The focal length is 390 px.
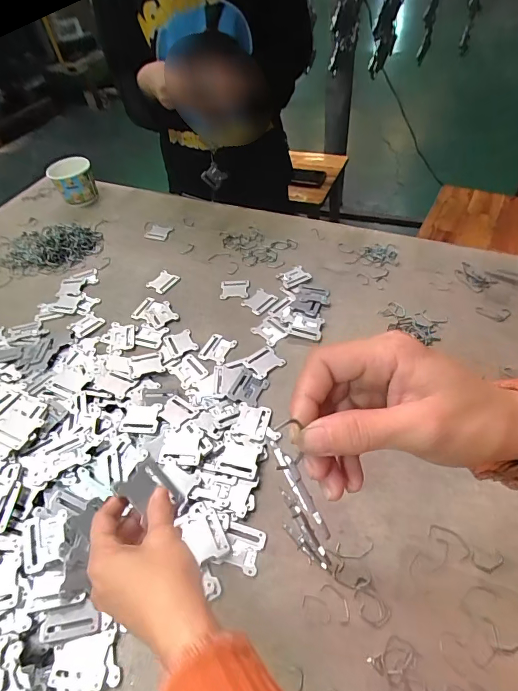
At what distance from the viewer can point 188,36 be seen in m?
0.72

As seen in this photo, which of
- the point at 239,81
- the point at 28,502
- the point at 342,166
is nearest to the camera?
the point at 28,502

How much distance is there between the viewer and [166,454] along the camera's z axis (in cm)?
47.6

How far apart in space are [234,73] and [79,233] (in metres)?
0.46

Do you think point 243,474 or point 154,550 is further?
point 243,474

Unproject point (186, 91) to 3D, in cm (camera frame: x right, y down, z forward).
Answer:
(-14.9, -52.0, 81.0)

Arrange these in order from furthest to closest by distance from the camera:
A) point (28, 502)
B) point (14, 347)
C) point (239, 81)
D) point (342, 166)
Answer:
point (342, 166) > point (239, 81) > point (14, 347) > point (28, 502)

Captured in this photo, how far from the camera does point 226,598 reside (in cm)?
39.3

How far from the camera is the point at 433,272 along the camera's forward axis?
67.6 centimetres

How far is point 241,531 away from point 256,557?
0.03 meters

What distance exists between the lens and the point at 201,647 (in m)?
0.21

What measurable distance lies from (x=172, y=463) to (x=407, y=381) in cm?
35.0

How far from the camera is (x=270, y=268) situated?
0.71m

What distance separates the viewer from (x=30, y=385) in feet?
1.83

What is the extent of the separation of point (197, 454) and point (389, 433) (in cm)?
33.7

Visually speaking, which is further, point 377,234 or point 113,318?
point 377,234

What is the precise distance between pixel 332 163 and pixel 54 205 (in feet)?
2.77

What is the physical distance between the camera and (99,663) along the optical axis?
14.31 inches

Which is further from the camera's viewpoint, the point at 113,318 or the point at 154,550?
the point at 113,318

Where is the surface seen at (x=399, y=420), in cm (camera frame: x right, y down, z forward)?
(6.3, 3.4, 17.6)

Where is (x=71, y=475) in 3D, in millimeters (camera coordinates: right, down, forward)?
(-215, 149, 451)

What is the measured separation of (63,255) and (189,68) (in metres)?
0.44

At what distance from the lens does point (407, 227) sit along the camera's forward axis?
5.024 ft
